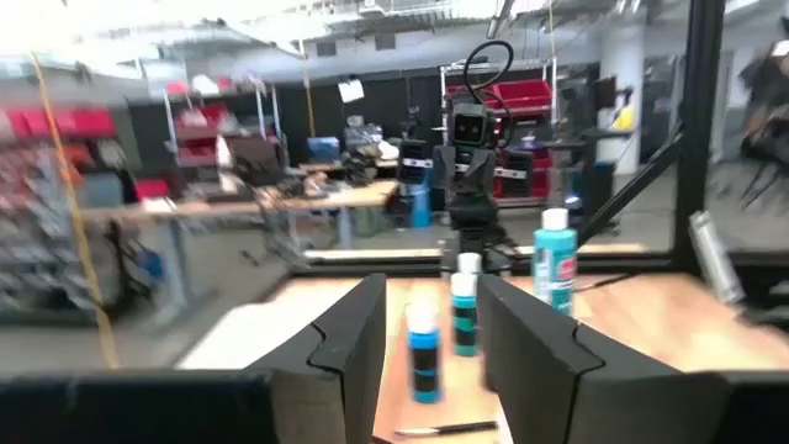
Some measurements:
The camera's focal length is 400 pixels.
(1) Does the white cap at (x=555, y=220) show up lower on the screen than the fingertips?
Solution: no
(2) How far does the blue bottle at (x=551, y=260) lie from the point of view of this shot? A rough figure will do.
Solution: 0.45m
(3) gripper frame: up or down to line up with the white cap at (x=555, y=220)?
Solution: down
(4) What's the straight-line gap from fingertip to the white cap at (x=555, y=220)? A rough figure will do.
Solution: 0.40m
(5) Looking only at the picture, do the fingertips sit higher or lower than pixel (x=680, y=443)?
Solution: higher
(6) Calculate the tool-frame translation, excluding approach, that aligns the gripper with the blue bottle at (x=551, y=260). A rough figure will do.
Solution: 0.16m to the right, 0.14m down
